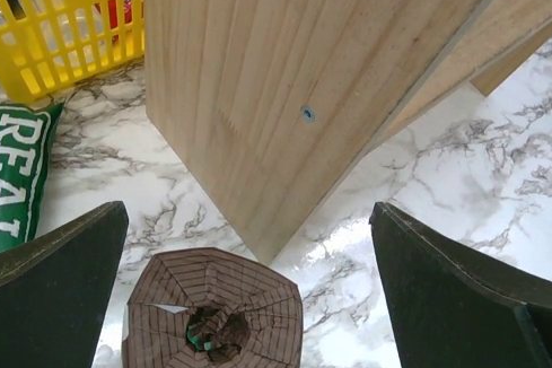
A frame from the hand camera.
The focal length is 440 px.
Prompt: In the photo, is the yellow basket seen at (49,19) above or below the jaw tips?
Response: Above.

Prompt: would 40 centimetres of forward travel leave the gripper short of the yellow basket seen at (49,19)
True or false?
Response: False.

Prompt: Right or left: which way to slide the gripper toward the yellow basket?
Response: Left.

